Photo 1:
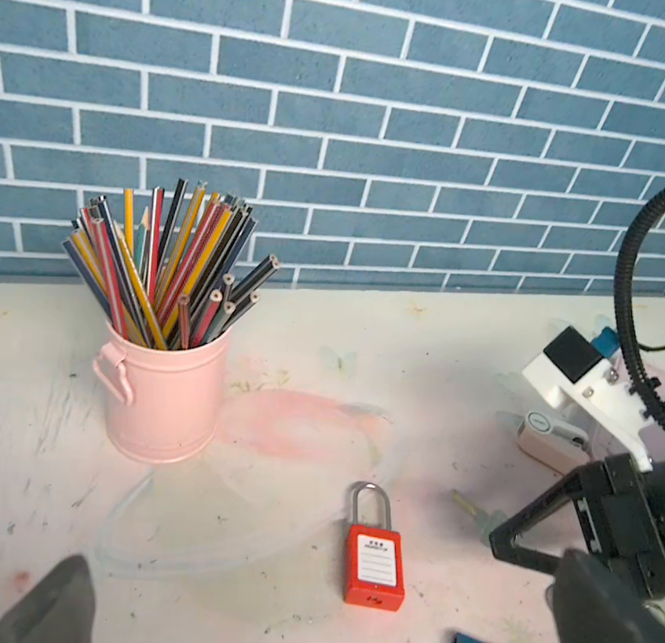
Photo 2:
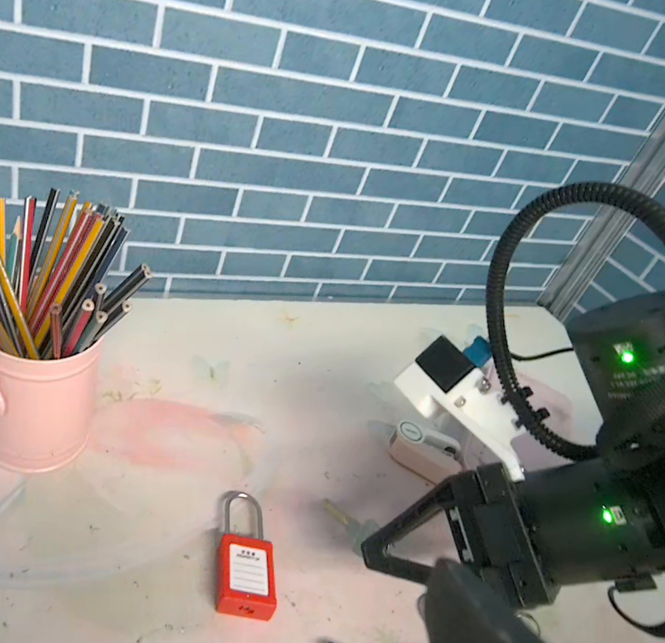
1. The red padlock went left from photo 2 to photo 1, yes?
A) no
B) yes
A
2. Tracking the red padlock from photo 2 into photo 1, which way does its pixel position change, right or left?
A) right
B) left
A
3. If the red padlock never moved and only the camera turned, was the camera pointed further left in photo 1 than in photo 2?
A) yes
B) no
A
